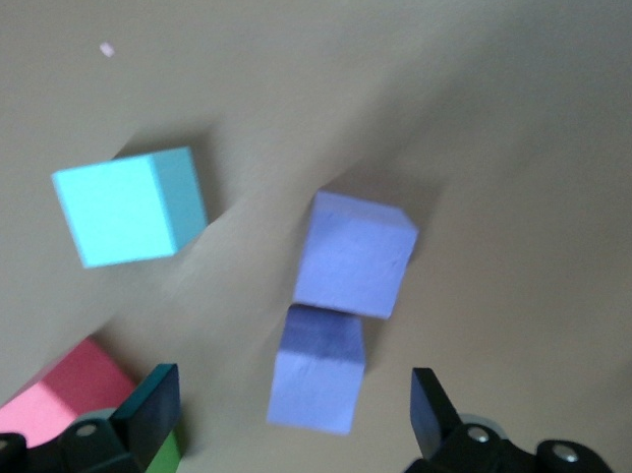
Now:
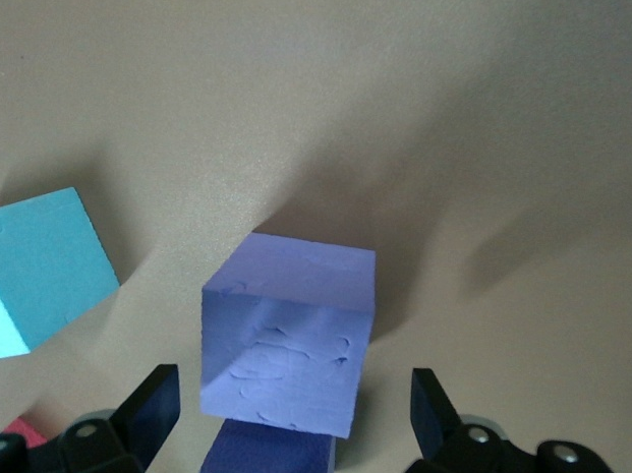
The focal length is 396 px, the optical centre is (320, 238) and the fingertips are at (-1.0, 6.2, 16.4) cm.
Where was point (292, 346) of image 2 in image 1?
[364, 253]
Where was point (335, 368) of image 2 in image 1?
[389, 268]
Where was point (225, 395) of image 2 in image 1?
[314, 286]
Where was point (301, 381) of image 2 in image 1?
[366, 277]
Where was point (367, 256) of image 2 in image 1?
[398, 210]
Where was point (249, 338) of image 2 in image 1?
[337, 246]
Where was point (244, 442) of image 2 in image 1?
[313, 328]
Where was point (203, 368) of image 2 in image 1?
[302, 267]
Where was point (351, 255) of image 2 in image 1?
[388, 209]
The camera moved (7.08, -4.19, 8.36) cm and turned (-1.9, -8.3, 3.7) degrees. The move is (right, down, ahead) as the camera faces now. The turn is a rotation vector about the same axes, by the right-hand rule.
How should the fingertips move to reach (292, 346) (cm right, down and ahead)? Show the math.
Same point in image 1: (364, 253)
Lens distortion: small
Without the rotation = (364, 253) rotated by (1.9, 8.3, -3.7) degrees = (424, 235)
Disparity in x = 424 - 292 = 132 px
Pixels from centre = 424 - 320 = 104 px
Depth = (focal length × move right - pixels from centre × move ahead) / disparity = (396 × 7.08 - 104 × 8.36) / 132 = (2803.68 - 869.44) / 132 = 1934.24 / 132 = 14.7 cm
Right of the camera = (x - centre x) × depth / focal length = (292 - 320) × 14.7 / 396 = -1.0 cm
Down from the camera = (y - centre y) × depth / focal length = (346 - 238) × 14.7 / 396 = 4.0 cm
From the fingertips = (right, down, depth) - fingertips = (-1.0, 4.0, 14.7) - (-1.0, 6.2, 16.4) = (0.0, -2.2, -1.7) cm
Between the fingers? no
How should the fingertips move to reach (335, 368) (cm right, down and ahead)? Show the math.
Same point in image 1: (389, 268)
Lens distortion: small
Without the rotation = (389, 268) rotated by (1.9, 8.3, -3.7) degrees = (451, 249)
Disparity in y = 249 - 368 = -119 px
Pixels from centre = 249 - 238 = 11 px
Depth = (focal length × move down - pixels from centre × move ahead) / disparity = (396 × (-4.19) - 11 × 8.36) / (-119) = (-1659.24 - 91.96) / (-119) = -1751.2 / (-119) = 14.7 cm
Right of the camera = (x - centre x) × depth / focal length = (335 - 320) × 14.7 / 396 = 0.6 cm
Down from the camera = (y - centre y) × depth / focal length = (368 - 238) × 14.7 / 396 = 4.8 cm
From the fingertips = (right, down, depth) - fingertips = (0.6, 4.8, 14.7) - (-1.0, 6.2, 16.4) = (1.6, -1.4, -1.7) cm
Between the fingers? maybe
